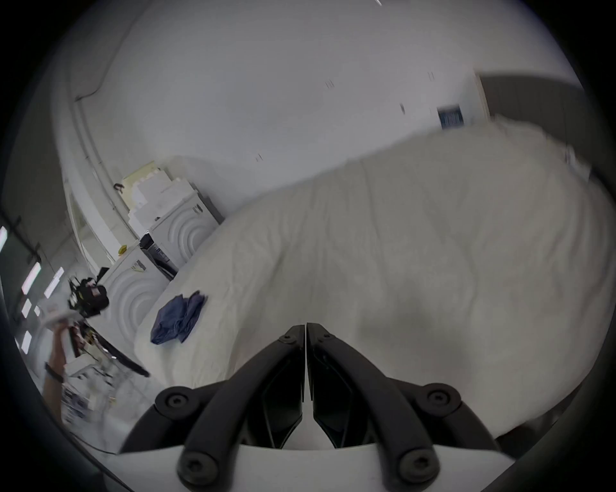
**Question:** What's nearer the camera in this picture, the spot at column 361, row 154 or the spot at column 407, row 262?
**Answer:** It looks like the spot at column 407, row 262 is nearer.

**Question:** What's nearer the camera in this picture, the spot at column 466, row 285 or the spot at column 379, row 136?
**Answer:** It looks like the spot at column 466, row 285 is nearer.

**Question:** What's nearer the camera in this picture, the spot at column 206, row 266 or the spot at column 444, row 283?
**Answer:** It looks like the spot at column 444, row 283 is nearer.

